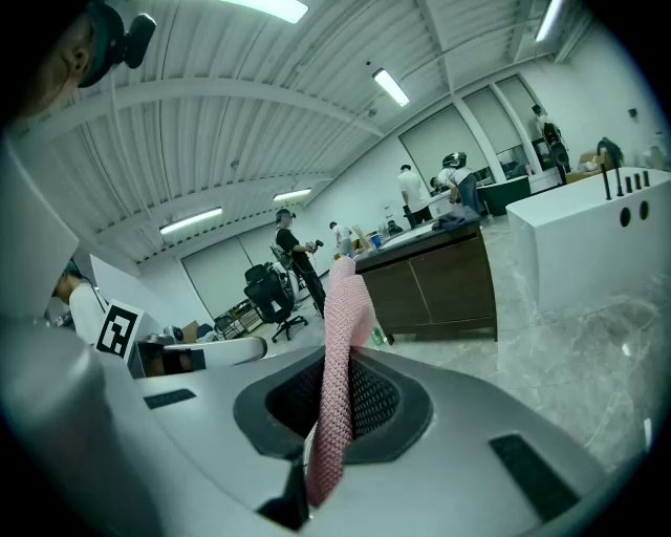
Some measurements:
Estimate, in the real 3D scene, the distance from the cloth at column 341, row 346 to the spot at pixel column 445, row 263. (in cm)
83 centimetres
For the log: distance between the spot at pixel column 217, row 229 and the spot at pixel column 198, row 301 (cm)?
203 centimetres
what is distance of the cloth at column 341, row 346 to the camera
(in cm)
9 centimetres
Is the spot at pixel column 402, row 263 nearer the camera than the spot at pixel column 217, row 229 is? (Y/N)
Y
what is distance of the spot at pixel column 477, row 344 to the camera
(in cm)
74 centimetres
